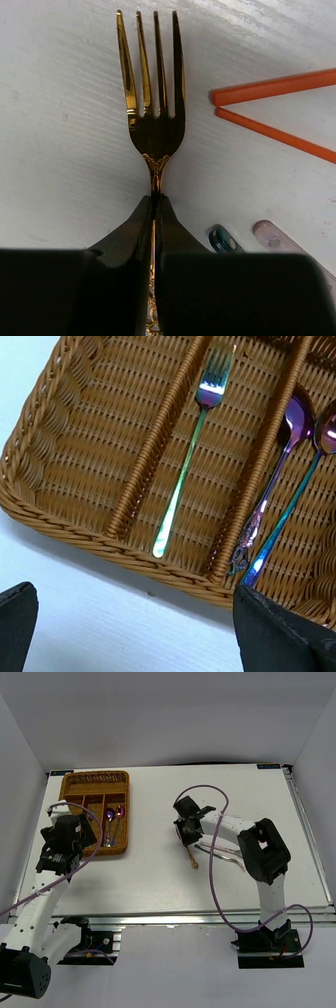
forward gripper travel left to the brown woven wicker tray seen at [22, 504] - 11.4 cm
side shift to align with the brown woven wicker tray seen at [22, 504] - 8.8 cm to the left
